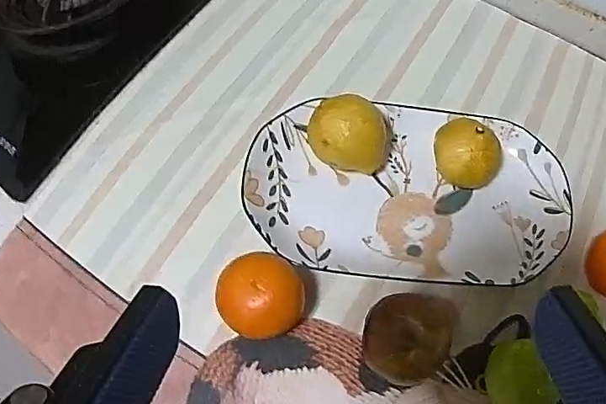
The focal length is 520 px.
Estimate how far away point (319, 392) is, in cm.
35.4
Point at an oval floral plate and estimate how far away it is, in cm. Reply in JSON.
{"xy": [394, 223], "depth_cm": 42.2}
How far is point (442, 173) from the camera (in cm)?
42.2
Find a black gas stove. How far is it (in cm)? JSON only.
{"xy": [16, 60], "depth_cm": 49.3}
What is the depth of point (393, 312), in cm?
33.8
